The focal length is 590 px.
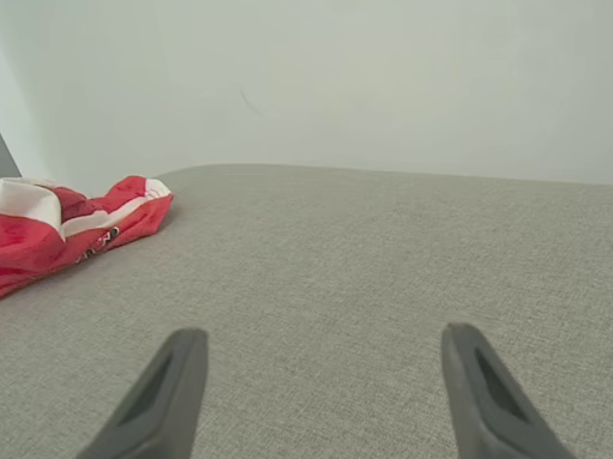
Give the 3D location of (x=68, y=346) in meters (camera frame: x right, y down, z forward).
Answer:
(-0.132, 0.065, 0.326)

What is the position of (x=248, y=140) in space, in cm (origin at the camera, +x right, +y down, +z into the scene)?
(-7.4, -11.5, 80.6)

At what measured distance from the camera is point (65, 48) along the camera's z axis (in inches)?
38.01

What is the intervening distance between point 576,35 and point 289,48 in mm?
317

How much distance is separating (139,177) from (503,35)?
1.141 feet

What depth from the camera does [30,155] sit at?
1138mm

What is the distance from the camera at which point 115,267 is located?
40.5cm

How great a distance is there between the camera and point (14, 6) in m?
0.997

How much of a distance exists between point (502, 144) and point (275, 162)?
30.8 centimetres

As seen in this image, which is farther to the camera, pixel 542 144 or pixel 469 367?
pixel 542 144

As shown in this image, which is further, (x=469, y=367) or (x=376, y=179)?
(x=376, y=179)

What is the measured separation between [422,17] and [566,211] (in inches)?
12.37

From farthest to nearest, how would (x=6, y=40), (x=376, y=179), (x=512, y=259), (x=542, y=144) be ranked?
1. (x=6, y=40)
2. (x=542, y=144)
3. (x=376, y=179)
4. (x=512, y=259)

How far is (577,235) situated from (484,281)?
0.220 feet

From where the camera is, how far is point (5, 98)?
42.82 inches

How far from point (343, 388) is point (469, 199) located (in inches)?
7.93

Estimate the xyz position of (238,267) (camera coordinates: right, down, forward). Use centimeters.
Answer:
(-4.1, 2.3, 35.8)

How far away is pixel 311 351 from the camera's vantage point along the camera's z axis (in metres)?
0.262

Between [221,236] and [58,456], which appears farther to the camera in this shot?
[221,236]

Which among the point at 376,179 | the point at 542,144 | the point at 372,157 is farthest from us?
the point at 372,157

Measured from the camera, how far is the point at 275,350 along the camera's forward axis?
0.889 ft

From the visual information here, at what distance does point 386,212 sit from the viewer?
1.278ft

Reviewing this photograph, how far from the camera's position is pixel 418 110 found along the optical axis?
631 millimetres
